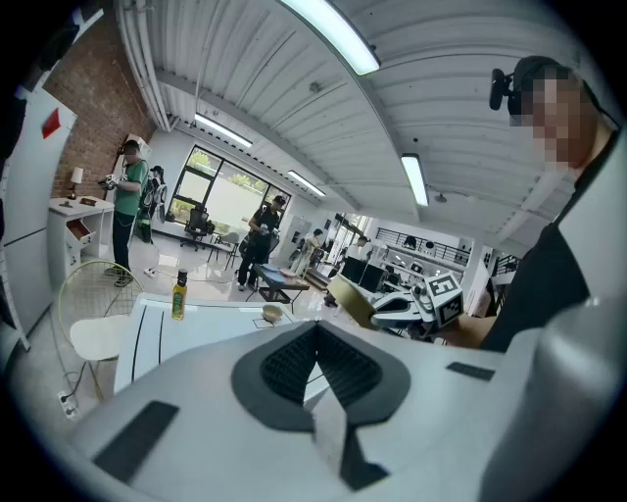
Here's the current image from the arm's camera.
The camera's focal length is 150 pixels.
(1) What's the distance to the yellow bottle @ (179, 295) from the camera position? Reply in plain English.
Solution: The yellow bottle @ (179, 295) has a depth from the camera of 0.41 m.
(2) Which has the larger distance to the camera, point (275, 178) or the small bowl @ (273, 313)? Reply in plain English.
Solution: Of the two, point (275, 178) and the small bowl @ (273, 313), the farther is point (275, 178).
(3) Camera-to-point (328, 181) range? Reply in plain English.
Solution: The camera sees point (328, 181) at a depth of 3.39 m.
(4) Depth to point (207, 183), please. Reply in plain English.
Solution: In this image, the depth of point (207, 183) is roughly 3.42 m.
